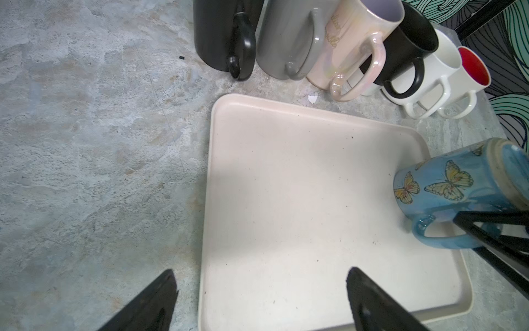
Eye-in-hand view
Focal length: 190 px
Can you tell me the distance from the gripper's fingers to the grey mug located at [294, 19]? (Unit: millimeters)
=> ~245 mm
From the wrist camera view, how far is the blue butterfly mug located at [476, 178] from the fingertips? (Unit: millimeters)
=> ~263 mm
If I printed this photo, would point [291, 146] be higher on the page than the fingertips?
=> Yes
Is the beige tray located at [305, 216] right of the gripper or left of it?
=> Right
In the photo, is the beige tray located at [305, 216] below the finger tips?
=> No
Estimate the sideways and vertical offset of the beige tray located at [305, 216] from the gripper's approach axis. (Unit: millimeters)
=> 57 mm right, 70 mm down
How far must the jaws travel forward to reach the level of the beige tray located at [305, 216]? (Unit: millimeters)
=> ~124 mm
